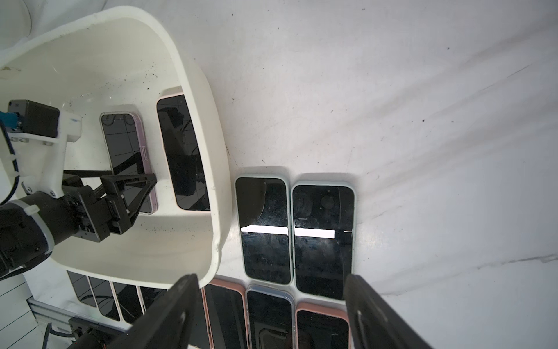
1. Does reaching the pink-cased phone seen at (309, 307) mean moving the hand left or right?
right
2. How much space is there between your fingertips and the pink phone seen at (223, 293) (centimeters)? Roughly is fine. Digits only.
26
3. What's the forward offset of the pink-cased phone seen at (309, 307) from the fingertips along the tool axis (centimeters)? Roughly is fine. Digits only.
10
